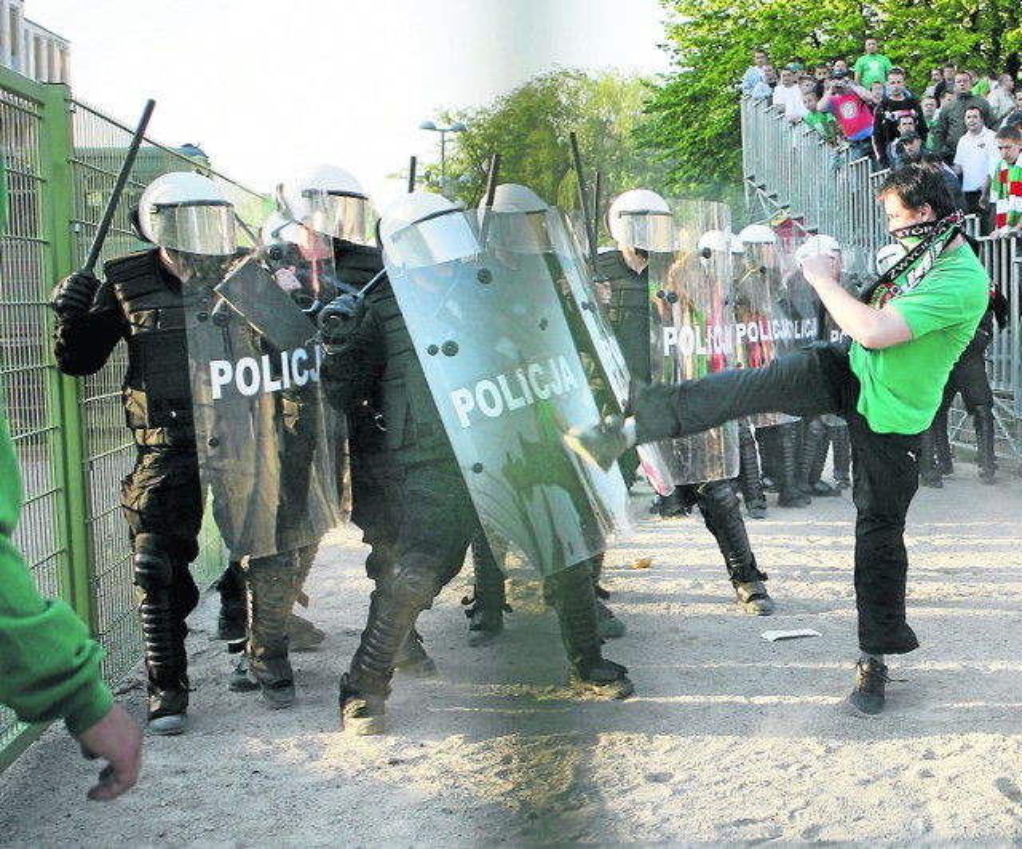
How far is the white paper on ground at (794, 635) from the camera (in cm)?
519.5
